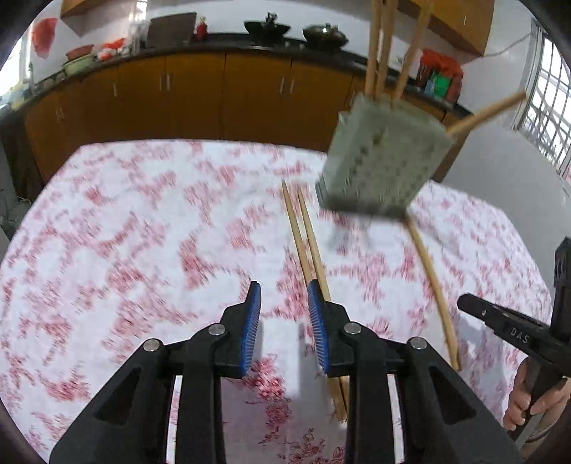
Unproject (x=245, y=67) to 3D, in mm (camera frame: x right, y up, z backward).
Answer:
(-227, 952, -1003)

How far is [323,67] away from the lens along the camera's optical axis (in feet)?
3.361

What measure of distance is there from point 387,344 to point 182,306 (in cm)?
15.5

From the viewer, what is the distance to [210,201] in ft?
0.801

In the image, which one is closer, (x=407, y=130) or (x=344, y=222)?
(x=407, y=130)

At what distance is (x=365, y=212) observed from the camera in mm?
278

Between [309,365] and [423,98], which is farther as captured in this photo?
[423,98]

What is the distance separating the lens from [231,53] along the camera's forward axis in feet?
3.021

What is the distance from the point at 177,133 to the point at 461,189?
7.528 feet

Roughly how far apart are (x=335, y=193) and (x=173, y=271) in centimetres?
19.5

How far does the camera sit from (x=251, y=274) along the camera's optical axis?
7.63 inches

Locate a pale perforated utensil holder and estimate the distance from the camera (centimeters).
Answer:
(378, 168), 22.4 centimeters

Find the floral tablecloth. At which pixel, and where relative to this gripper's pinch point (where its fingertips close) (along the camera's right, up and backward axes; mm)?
(143, 232), offset (-148, 34, -66)

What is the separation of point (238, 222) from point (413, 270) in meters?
0.213

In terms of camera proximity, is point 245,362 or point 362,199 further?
point 362,199

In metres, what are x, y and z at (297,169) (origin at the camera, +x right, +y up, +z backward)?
(0.018, 0.092, -0.318)

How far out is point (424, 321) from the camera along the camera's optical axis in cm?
18.7

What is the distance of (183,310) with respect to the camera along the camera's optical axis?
158 millimetres

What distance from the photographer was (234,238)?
217 mm
